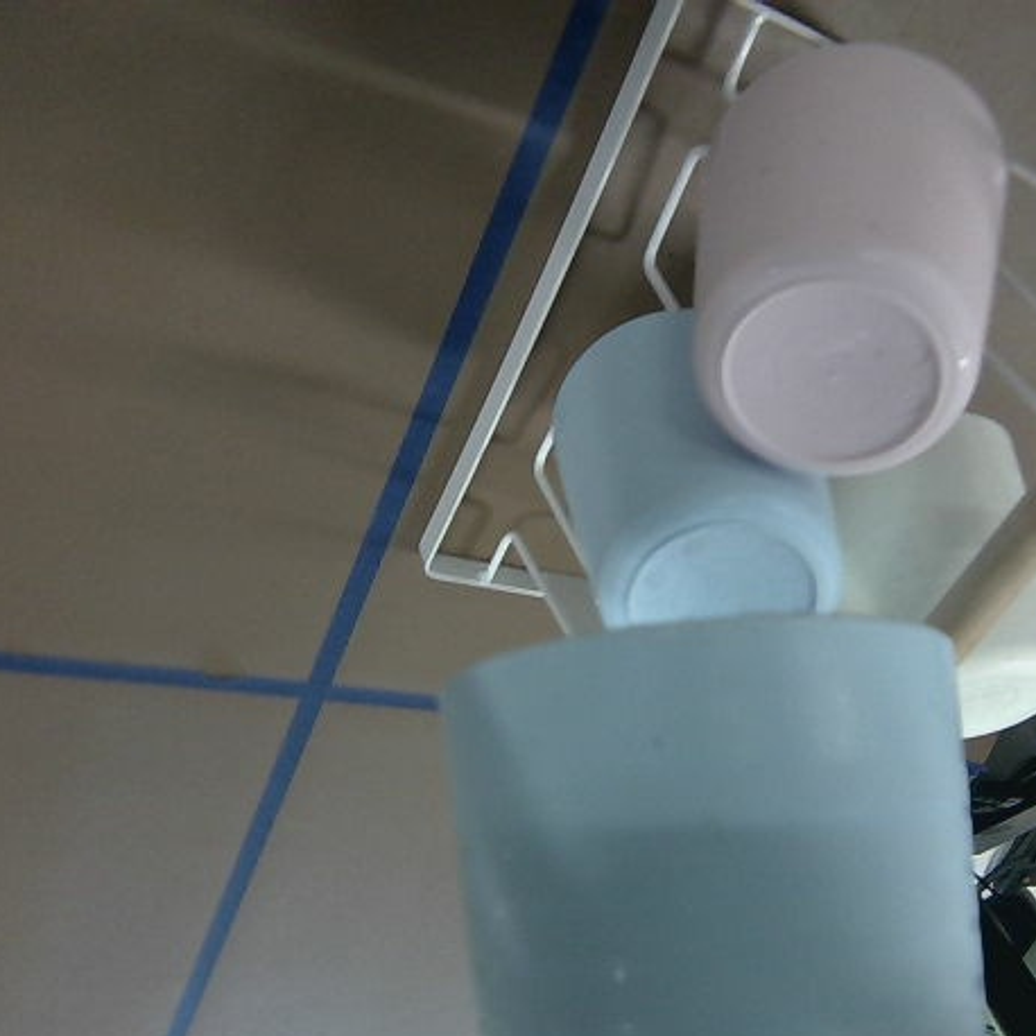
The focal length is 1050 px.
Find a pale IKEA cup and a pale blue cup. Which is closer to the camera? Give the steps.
Pale IKEA cup: pixel (715, 813), depth ~ 11.4 cm
Pale blue cup: pixel (695, 530), depth ~ 23.2 cm
Depths: 11.4 < 23.2
Answer: pale IKEA cup
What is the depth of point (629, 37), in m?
0.311
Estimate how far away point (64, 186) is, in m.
0.290
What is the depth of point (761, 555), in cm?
23.7
